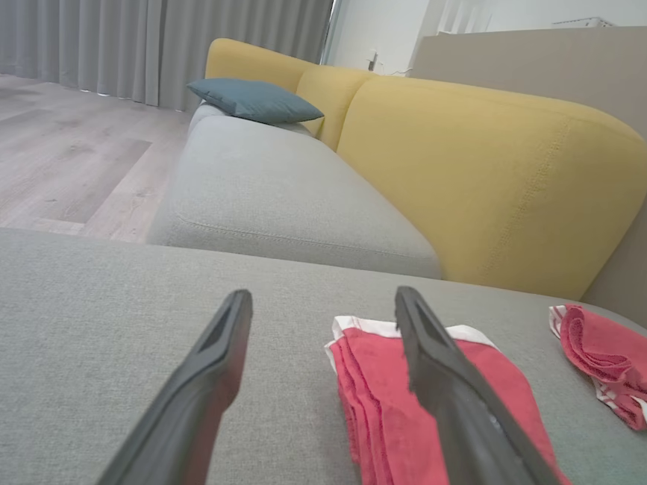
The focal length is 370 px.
1. what is distance of the surface at x=28, y=409 to the camera
In cm, please. Roughly is fine.
20 cm
2. If I'm looking through this camera, how far away is the surface at x=180, y=127 (cm)? Roughly is fine.
282 cm
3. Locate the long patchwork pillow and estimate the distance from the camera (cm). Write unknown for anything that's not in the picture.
unknown
4. At which pixel can you see the blue pillow, and how far away, in cm? Write unknown for anything that's not in the picture.
x=254, y=98, 164 cm
